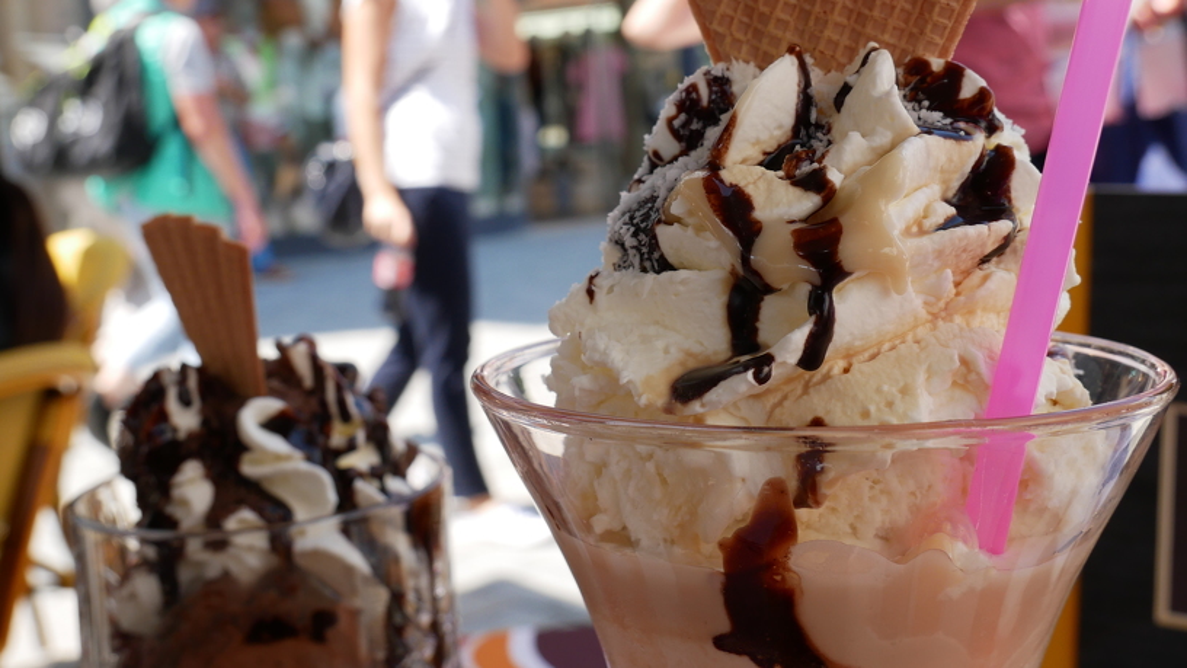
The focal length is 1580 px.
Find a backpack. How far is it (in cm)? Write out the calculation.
Pixel: (88, 117)
Opposite edges: (26, 171), (141, 67)
Span in pixels = √((141 - 26)² + (171 - 67)²) = 155 px
Real span ≈ 44.8 cm
Distance from the camera = focal length × real span / span in pixels = 1580 × 44.8 / 155 = 456.7 cm
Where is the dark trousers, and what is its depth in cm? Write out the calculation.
Pixel: (438, 325)
Opposite edges: (432, 188), (458, 494)
Span in pixels = √((458 - 432)² + (494 - 188)²) = 307 px
Real span ≈ 82.5 cm
Distance from the camera = focal length × real span / span in pixels = 1580 × 82.5 / 307 = 424.6 cm
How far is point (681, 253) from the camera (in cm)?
189.9
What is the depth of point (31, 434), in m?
3.280
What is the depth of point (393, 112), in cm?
409.9
